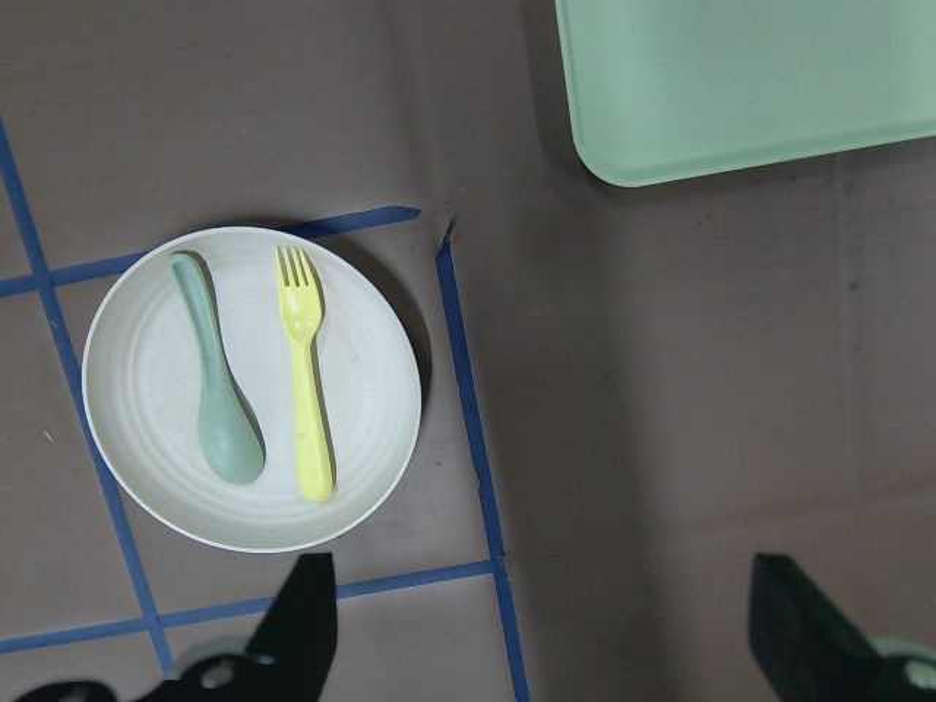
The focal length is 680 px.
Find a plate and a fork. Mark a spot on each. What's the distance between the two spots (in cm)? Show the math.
Plate: at (141, 372), depth ≈ 42.6 cm
Fork: at (300, 299), depth ≈ 40.7 cm
Difference in the image plane ≈ 11.3 cm
Depth difference = 42.6 − 40.7 = 1.9 cm
Total distance = √(difference in the image plane² + depth difference²) = √(11.3² + 1.9²) = 11.5 cm
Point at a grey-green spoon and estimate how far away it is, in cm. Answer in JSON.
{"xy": [231, 442], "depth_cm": 42.9}
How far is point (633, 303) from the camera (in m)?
0.427
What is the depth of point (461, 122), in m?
0.397
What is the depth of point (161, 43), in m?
0.381
